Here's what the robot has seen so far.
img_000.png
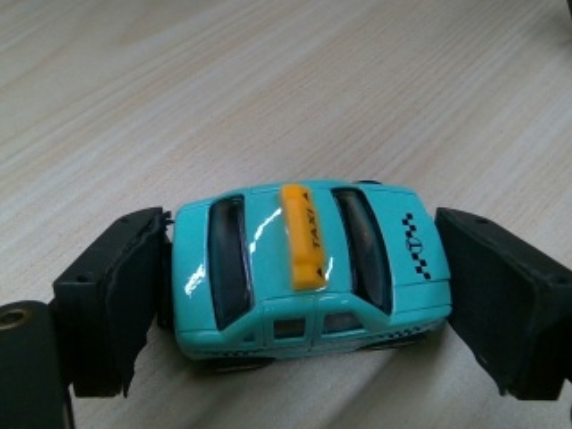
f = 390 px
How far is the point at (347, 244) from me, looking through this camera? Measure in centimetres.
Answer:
7.2 centimetres
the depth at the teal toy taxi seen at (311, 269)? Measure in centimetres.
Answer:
6.5 centimetres
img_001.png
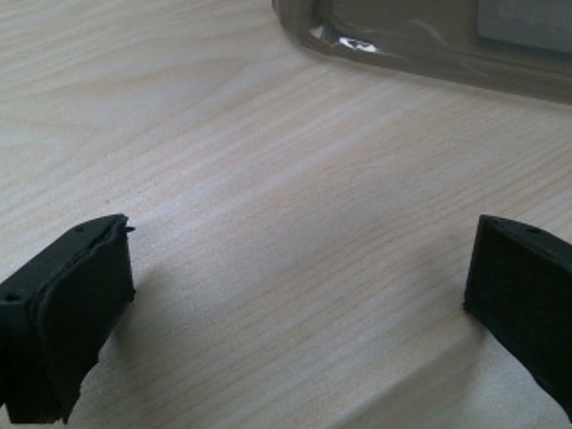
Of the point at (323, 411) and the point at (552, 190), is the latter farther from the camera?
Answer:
yes
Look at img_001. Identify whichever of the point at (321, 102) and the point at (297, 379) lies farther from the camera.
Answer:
the point at (321, 102)
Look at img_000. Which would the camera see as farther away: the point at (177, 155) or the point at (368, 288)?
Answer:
the point at (177, 155)
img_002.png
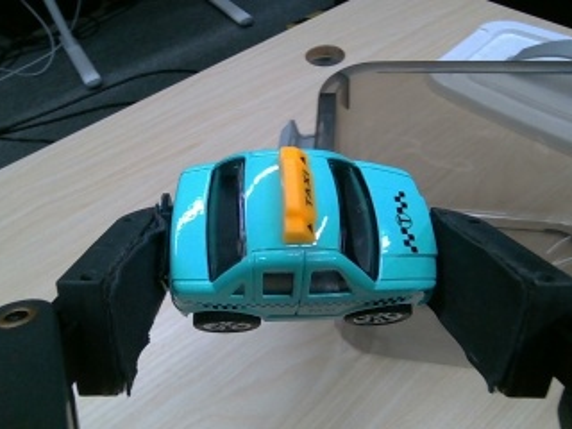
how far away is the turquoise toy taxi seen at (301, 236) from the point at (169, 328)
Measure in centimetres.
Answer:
23.9 centimetres
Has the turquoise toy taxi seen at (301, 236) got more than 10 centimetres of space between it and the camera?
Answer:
no
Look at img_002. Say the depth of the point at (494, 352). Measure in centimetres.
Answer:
7.6 centimetres
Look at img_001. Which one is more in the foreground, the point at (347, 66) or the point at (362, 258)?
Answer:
the point at (362, 258)
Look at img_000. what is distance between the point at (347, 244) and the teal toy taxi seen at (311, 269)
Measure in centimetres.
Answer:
1.1 centimetres
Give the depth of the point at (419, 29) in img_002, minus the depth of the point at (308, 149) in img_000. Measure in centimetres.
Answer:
39.4 centimetres
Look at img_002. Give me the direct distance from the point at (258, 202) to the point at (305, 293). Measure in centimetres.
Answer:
2.2 centimetres
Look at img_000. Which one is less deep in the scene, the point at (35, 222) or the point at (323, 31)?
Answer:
the point at (35, 222)
